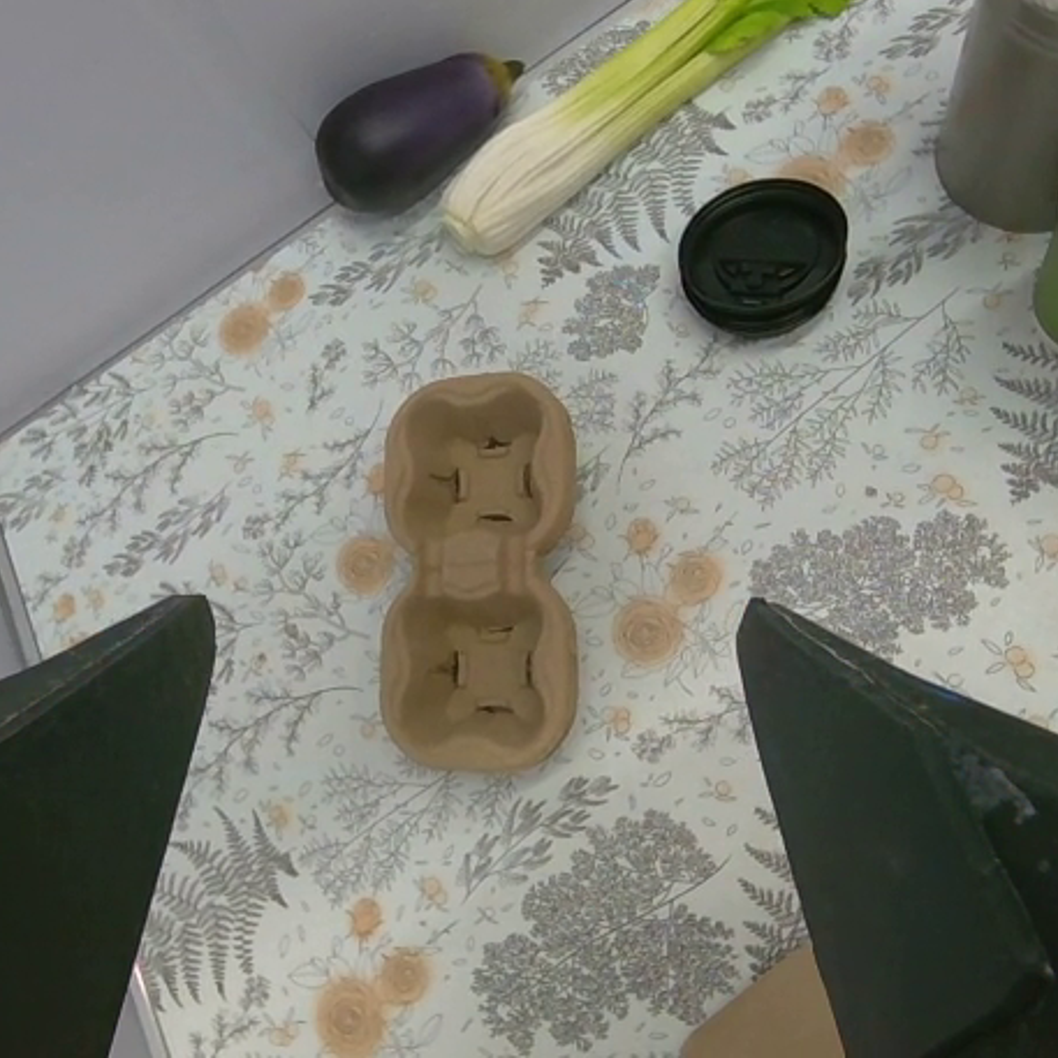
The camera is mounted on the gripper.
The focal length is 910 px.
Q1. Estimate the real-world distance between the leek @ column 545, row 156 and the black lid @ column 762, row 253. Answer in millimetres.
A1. 150 mm

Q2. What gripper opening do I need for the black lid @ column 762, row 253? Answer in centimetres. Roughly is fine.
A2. 9 cm

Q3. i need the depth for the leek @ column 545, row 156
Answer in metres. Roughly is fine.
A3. 0.57 m

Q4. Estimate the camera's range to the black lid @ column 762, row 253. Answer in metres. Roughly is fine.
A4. 0.52 m

